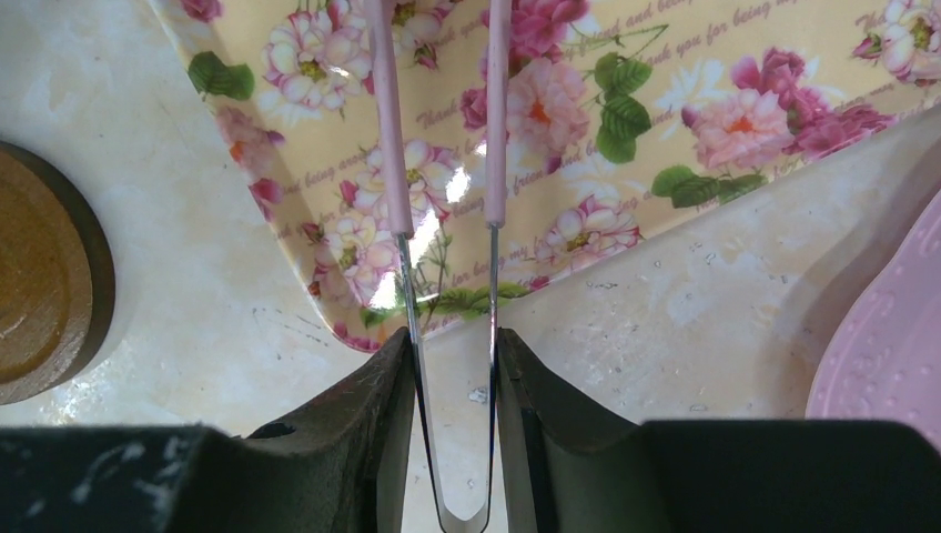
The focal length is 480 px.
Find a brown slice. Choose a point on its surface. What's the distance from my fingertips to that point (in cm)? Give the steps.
Where the fingertips would meet: at (457, 336), depth: about 14.9 cm
Brown slice: at (57, 267), depth: about 18.8 cm
Ahead = object depth - fingertip depth = 18.8 - 14.9 = 3.9 cm
Right of the fingertips: about -16.0 cm
Down from the fingertips: about -2.2 cm
Distance = sqrt(ahead^2 + right^2 + down^2) = sqrt(3.9^2 + (-16.0)^2 + (-2.2)^2) = 16.6 cm
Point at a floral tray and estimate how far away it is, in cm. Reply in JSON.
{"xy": [684, 97], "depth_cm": 16.5}
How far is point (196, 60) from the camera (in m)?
0.166
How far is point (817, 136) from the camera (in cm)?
15.8
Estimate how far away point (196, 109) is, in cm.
18.3
